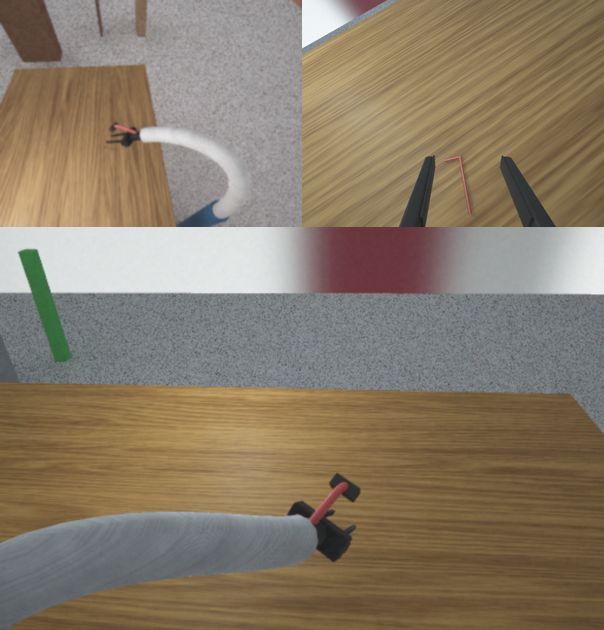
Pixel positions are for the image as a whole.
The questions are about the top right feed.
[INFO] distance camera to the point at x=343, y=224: 0.167 metres
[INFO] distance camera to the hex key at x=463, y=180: 0.155 metres
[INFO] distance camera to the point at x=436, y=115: 0.214 metres
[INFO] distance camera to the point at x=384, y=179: 0.183 metres
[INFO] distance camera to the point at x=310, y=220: 0.180 metres
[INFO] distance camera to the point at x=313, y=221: 0.179 metres
